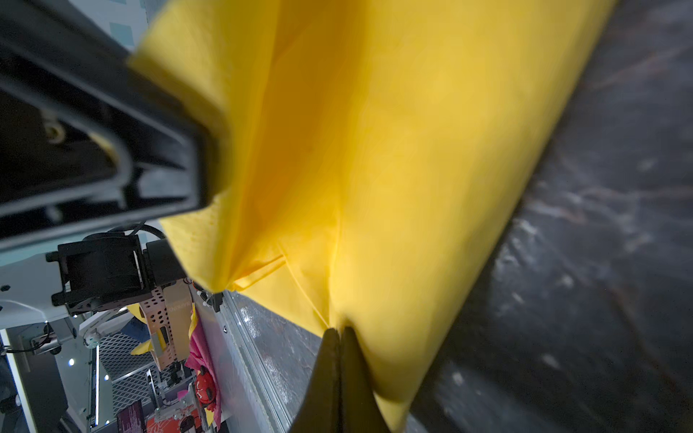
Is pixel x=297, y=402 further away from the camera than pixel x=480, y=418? yes
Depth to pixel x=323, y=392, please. about 6.4 centimeters
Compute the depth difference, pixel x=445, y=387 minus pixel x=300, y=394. about -9.4 centimeters
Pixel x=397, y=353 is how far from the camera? about 7.4 centimeters
